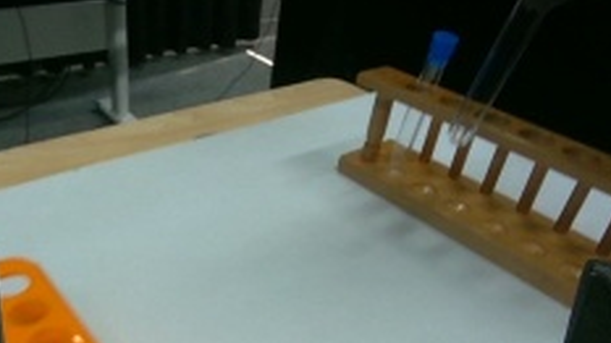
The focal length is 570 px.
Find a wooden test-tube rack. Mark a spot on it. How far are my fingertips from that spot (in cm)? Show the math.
Where the fingertips would meet: pixel (277, 294), depth ≈ 11.4 cm
Wooden test-tube rack: pixel (531, 242), depth ≈ 39.1 cm
Ahead = object depth − fingertip depth = 39.1 − 11.4 = 27.7 cm
Right of the fingertips ≈ 19.9 cm
Down from the fingertips ≈ -1.8 cm
Straight-line distance = √(ahead² + right² + down²) = √(27.7² + 19.9² + (-1.8)²) = 34.2 cm
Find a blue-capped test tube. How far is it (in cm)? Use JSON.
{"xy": [441, 45], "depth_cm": 38.0}
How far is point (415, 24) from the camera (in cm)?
114.7
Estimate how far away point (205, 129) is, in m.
0.58
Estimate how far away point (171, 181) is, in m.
0.45
